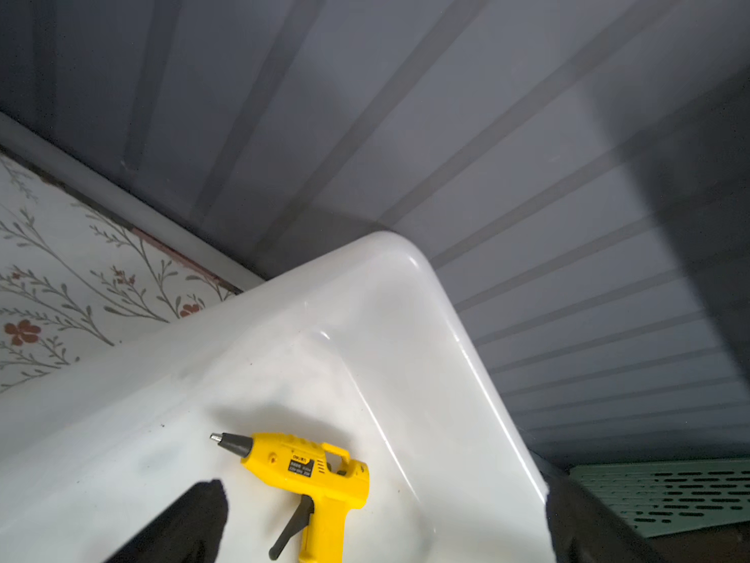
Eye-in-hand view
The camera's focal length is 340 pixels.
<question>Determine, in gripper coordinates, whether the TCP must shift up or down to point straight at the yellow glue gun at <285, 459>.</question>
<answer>down</answer>
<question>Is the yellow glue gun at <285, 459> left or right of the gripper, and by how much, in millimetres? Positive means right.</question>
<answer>-69</answer>
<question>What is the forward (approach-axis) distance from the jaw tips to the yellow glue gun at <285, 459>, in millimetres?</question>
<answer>110</answer>
